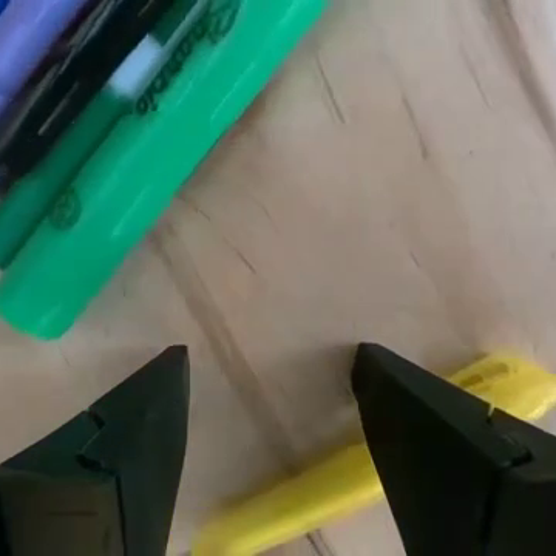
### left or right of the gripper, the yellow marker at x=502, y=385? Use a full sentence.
To center on the yellow marker at x=502, y=385, the arm must translate right.

